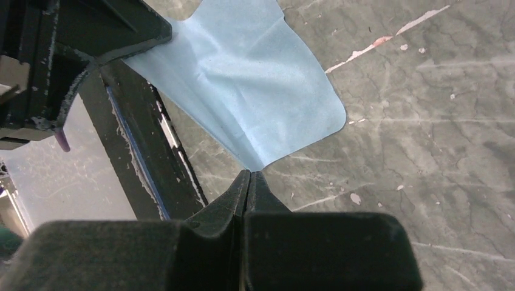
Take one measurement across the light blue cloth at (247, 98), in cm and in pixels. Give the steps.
True size: about 12.8 cm
Endpoints: (190, 17), (286, 154)
Size in the image = sqrt((286 - 190)^2 + (154 - 17)^2) = 167 px
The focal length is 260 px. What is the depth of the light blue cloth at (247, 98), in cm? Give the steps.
Depth = focal length * true size / size in the image = 260 * 12.8 / 167 = 19.9 cm
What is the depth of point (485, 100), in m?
0.13
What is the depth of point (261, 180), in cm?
12.5
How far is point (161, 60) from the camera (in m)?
0.18
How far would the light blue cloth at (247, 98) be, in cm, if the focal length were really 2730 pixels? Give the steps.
Depth = focal length * true size / size in the image = 2730 * 12.8 / 167 = 209.2 cm
